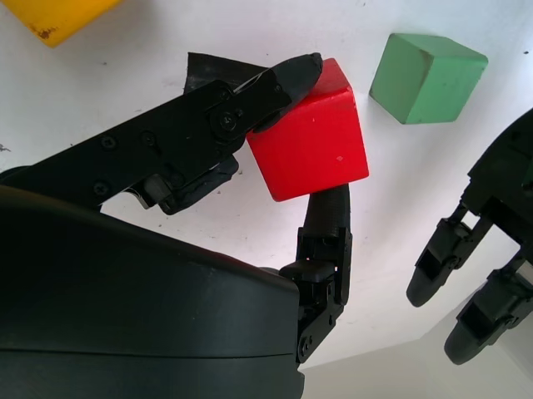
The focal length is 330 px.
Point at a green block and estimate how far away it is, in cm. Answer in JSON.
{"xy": [428, 75], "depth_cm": 20.3}
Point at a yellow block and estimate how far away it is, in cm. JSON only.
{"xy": [52, 20], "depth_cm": 11.8}
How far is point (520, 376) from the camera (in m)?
1.091
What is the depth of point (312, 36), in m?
0.207
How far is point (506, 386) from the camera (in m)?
1.056
